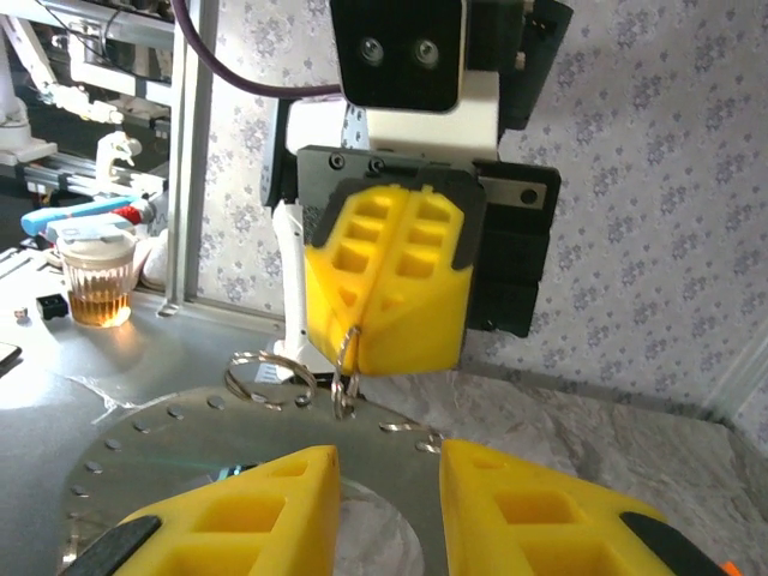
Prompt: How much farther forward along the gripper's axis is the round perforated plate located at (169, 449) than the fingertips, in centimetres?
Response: 2.2 centimetres

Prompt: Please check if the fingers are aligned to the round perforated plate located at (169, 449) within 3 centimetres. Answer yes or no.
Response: no

